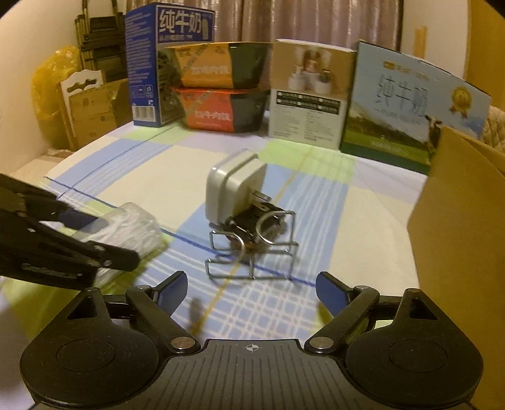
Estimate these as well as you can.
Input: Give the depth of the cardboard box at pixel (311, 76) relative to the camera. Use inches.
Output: 12.7 in
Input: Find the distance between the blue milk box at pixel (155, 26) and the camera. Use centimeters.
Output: 31.4 cm
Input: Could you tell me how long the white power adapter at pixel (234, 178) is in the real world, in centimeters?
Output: 7.6 cm
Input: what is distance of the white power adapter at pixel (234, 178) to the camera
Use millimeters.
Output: 192 mm
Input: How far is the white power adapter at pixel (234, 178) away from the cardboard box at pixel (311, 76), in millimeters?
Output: 261 mm
